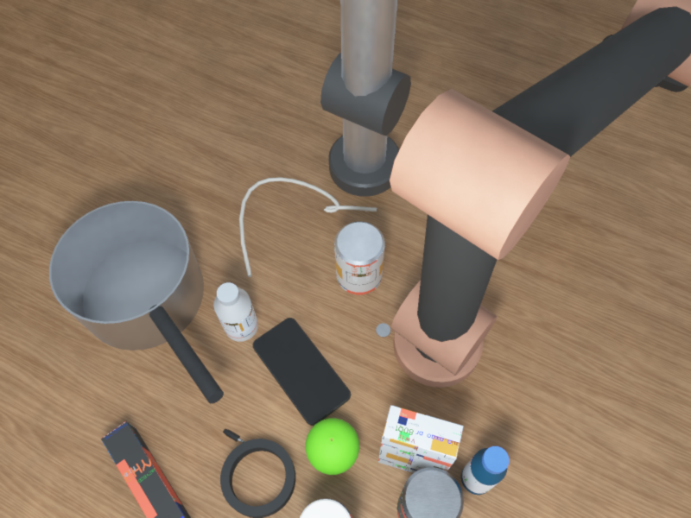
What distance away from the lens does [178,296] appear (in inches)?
35.60

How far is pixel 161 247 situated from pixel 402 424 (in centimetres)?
52.4

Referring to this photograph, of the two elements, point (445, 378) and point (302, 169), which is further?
point (302, 169)

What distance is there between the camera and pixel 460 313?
0.732 m

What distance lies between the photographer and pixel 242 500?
2.826 ft

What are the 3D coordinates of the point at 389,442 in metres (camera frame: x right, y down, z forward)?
(0.052, 0.220, 0.756)

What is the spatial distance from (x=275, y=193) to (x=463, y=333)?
444 mm

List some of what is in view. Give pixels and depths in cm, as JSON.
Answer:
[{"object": "box", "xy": [418, 441], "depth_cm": 73.5}, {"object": "pot", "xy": [130, 279], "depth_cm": 101.9}]

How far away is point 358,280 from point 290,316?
12.5cm

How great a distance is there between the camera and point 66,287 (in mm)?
947

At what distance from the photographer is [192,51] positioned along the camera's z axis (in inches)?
49.68

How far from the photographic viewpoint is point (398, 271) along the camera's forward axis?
1.023 metres

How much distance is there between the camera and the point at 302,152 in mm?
1139

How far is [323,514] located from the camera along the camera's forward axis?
726 millimetres

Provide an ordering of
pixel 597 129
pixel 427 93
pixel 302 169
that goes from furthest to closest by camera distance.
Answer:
pixel 427 93, pixel 302 169, pixel 597 129

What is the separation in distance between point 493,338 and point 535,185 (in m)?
0.540

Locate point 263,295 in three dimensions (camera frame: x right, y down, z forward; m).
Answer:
(-0.131, 0.058, 1.006)

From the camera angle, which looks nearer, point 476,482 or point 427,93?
point 476,482
